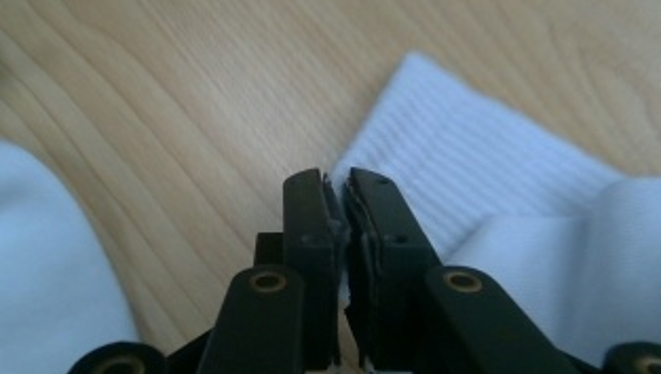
Query: The spot at pixel (x=330, y=275) nearer to the lens than the ribbed cuff at (x=505, y=170)? Yes or no?
Result: Yes
Query: Estimate the distance from the camera to the spot at pixel (x=134, y=364). [centimetres]
Result: 5.7
Query: how far away is the spot at pixel (x=45, y=102) from the camera in this shot
[centimetres]
Result: 13.4
Query: Does the gap between the lens and the spot at pixel (x=395, y=64) exceed 28 cm? Yes or no?
Result: No
Query: The spot at pixel (x=579, y=165) closer than 20 cm to the lens? Yes or no?
Result: Yes
Query: In three-dimensional space, how far apart are the ribbed cuff at (x=505, y=170) and the spot at pixel (x=45, y=102) (centimetres)?
Result: 13.7
